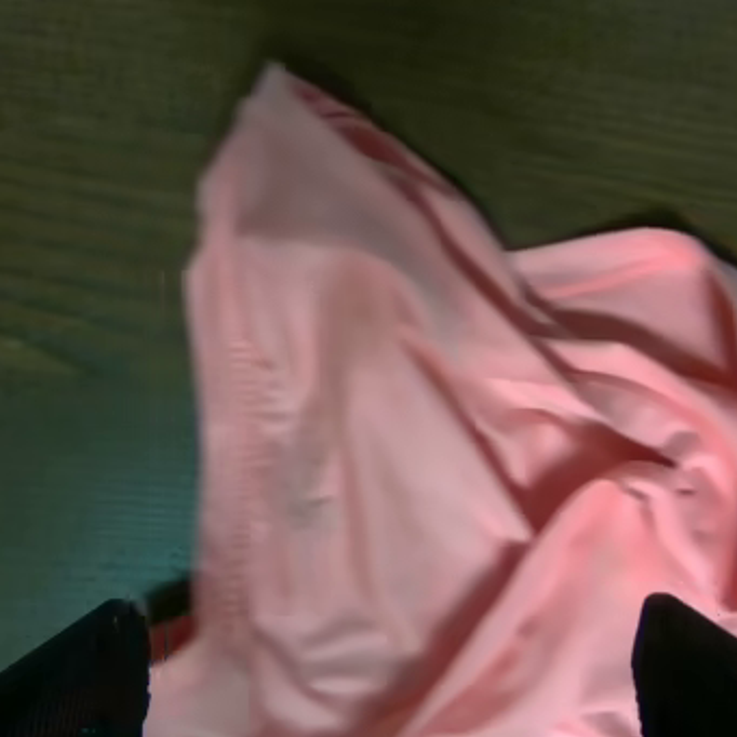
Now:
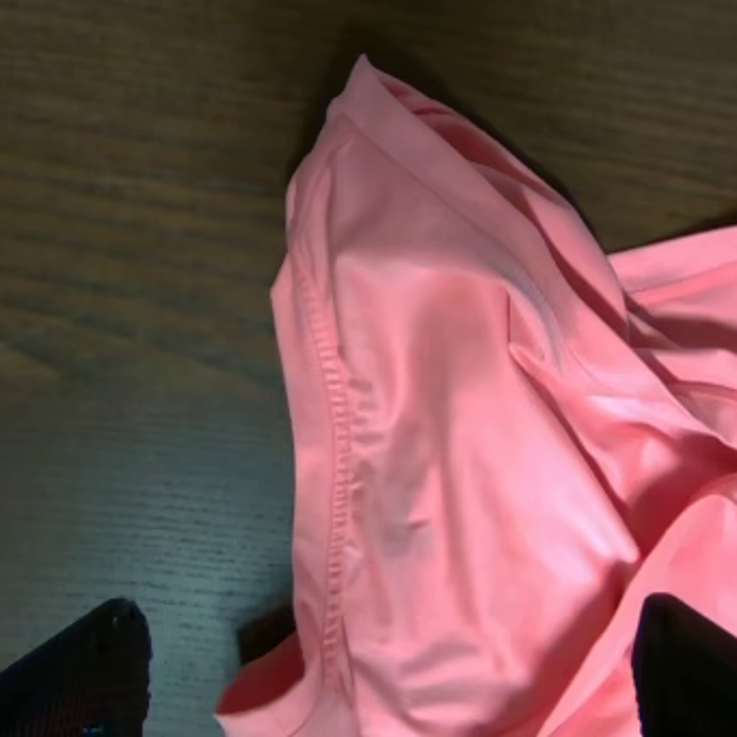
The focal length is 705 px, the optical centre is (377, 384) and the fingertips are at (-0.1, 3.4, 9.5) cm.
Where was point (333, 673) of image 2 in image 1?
[231, 639]
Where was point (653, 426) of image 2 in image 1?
[551, 412]
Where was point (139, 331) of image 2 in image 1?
[149, 331]
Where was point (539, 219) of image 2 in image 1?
[434, 212]
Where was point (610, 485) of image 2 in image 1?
[505, 467]
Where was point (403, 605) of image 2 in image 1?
[305, 579]
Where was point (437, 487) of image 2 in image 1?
[339, 465]
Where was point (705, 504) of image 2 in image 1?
[599, 490]
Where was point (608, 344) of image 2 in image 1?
[502, 332]
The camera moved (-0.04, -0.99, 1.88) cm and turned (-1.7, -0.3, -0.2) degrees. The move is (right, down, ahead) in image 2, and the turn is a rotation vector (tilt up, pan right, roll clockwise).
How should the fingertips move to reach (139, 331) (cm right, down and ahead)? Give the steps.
In image 1: (149, 331)
Lens distortion: small
Corrected for the turn = (149, 331) rotated by (1.7, 0.3, 0.2) degrees = (153, 309)
Disparity in y = 309 - 331 = -22 px
Pixels from centre = 309 - 384 = -75 px
Depth = (focal length * move down - pixels from centre * move ahead) / disparity = (705 * (-0.99) - (-75) * 1.88) / (-22) = (-697.95 - (-141)) / (-22) = -556.95 / (-22) = 25.3 cm
Right of the camera = (x - centre x) * depth / focal length = (139 - 377) * 25.3 / 705 = -8.5 cm
Down from the camera = (y - centre y) * depth / focal length = (331 - 384) * 25.3 / 705 = -1.9 cm
Offset = (right, down, depth) - fingertips = (-8.5, -1.9, 25.3) - (-0.1, 3.4, 9.5) = (-8.4, -5.3, 15.8) cm
Between the fingers? no
